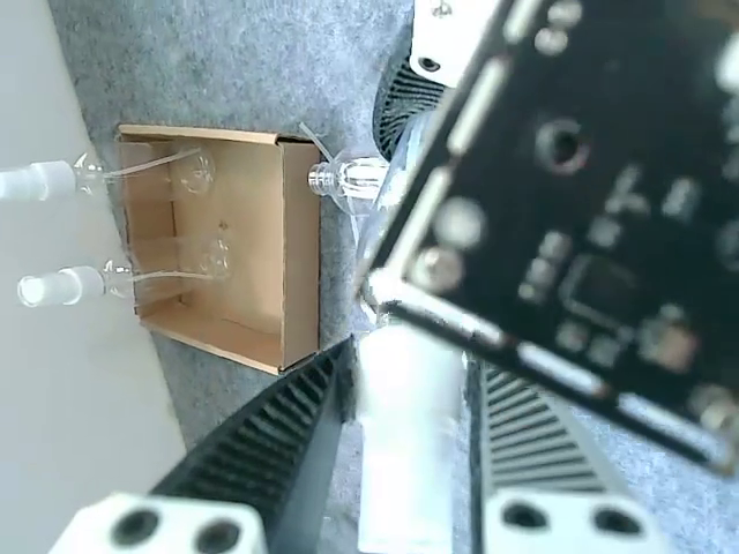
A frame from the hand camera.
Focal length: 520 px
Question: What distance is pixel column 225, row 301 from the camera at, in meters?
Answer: 0.415 m

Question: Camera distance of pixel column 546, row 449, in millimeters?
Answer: 90 mm

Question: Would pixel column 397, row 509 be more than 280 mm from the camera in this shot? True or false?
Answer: false

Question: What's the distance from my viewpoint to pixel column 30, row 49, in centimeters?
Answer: 43.9 cm

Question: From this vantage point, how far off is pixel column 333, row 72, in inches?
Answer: 12.4 in

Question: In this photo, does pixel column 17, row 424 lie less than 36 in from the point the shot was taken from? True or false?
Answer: true

